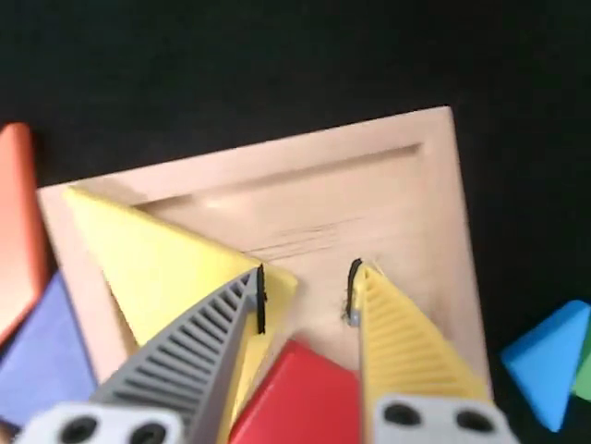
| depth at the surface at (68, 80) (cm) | 11.5 |
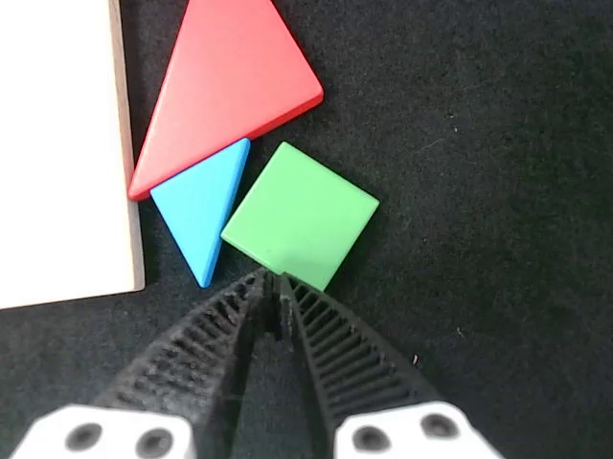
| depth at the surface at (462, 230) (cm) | 13.7 |
